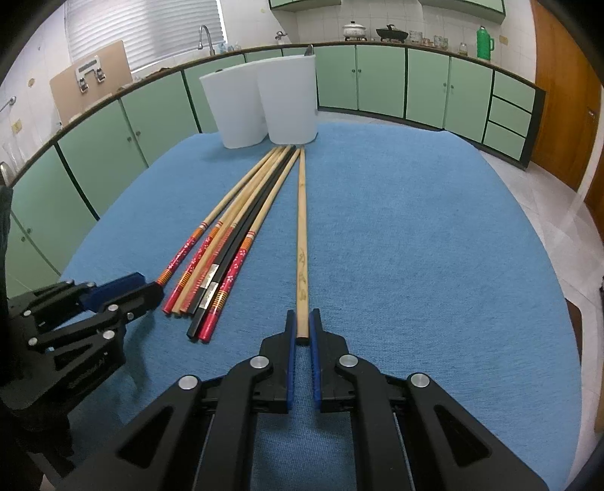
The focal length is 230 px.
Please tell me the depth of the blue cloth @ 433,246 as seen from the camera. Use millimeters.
149 mm

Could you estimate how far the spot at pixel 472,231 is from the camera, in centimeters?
15.4 cm

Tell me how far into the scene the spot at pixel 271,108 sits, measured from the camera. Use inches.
9.8 in

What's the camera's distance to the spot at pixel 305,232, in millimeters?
169 mm

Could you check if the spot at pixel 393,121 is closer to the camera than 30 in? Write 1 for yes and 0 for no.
0

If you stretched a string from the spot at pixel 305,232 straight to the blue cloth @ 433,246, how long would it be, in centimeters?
9.6 cm

